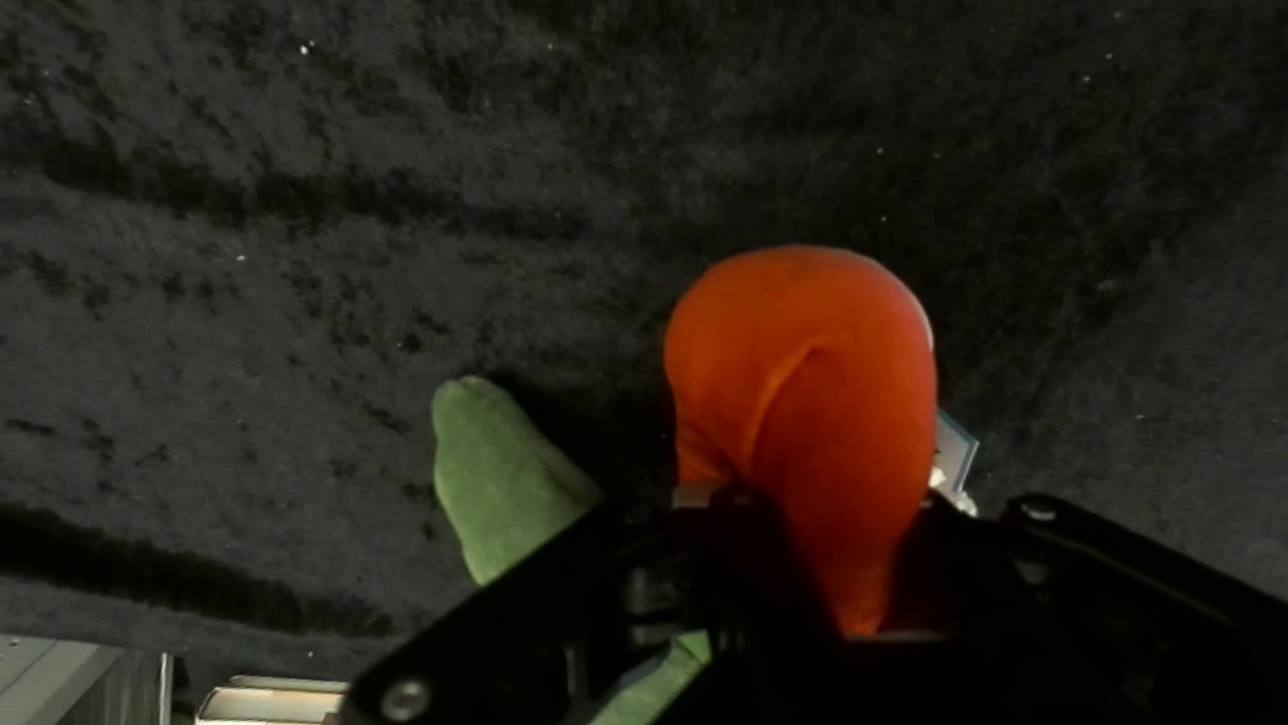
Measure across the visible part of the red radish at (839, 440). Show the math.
True size: about 5.0 cm
Edges: (676, 440), (935, 440)
Apparent size = 935 - 676 = 259 px
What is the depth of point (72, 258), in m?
0.202
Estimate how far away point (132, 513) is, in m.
0.232
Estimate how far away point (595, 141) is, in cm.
19.2
